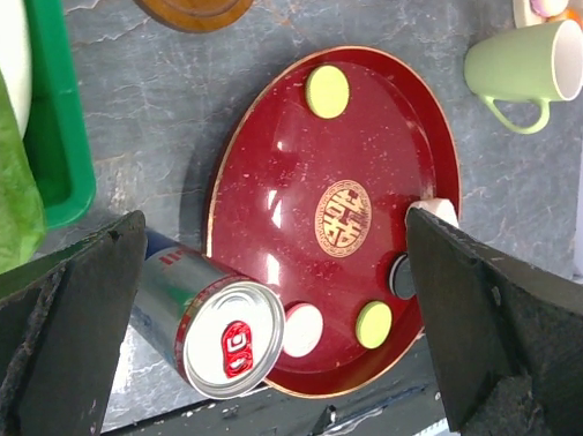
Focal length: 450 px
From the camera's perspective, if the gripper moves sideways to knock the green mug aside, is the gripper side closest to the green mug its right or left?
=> Right.
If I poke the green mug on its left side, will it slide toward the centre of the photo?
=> No.
